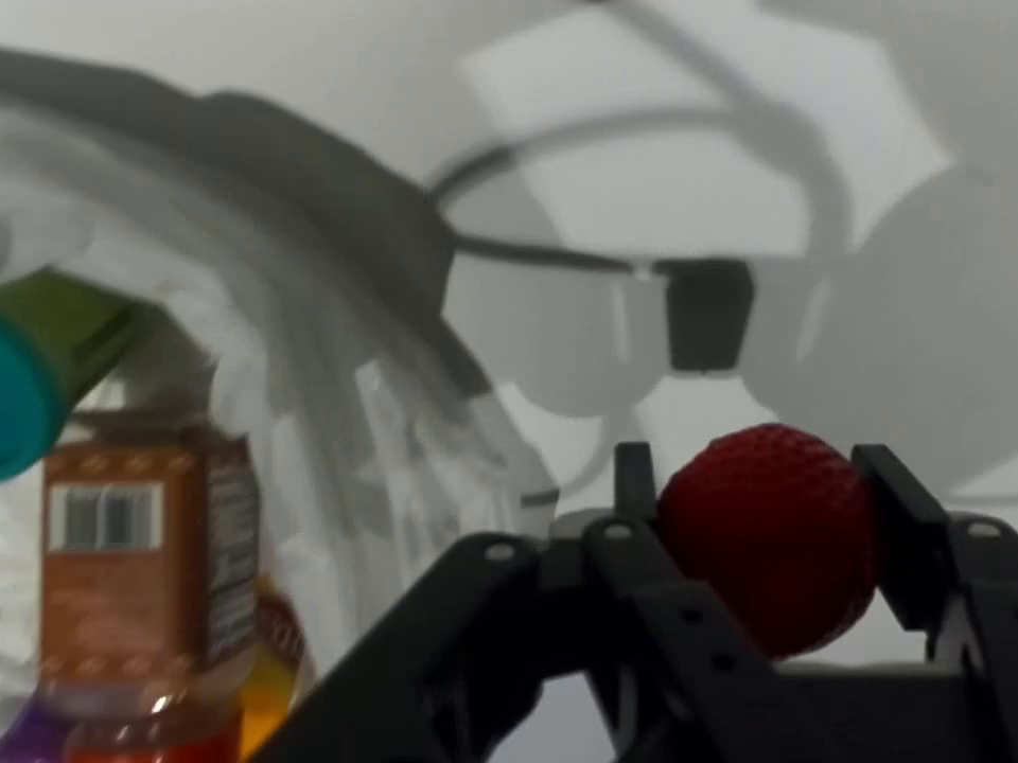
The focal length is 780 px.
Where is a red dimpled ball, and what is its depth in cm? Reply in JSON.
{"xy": [767, 504], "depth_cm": 13.9}
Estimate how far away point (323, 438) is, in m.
0.201
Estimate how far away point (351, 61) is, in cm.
18.8
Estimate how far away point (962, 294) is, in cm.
22.9
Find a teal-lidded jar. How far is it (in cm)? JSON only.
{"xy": [41, 332], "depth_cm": 18.1}
